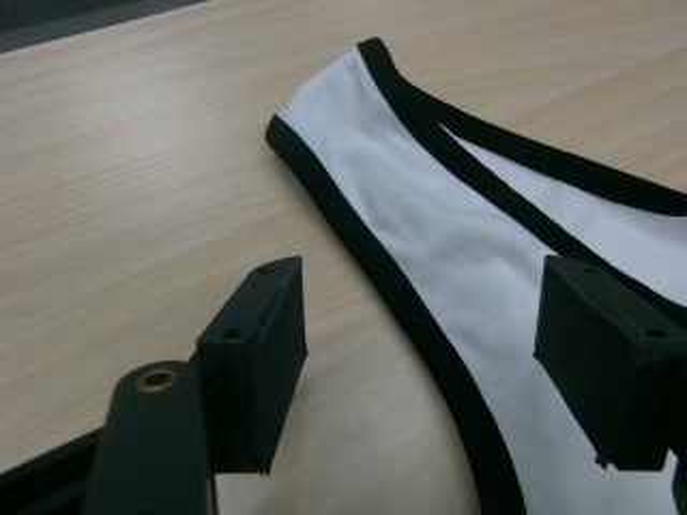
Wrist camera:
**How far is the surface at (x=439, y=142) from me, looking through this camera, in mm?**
161 mm.

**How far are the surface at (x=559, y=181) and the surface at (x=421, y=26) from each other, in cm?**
9.5 cm.

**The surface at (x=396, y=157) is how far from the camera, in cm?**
15.8 cm.

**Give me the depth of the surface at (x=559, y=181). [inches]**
6.0 in.

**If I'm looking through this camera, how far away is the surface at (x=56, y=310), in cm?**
13.2 cm.

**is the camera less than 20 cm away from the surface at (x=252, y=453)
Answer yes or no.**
Yes.

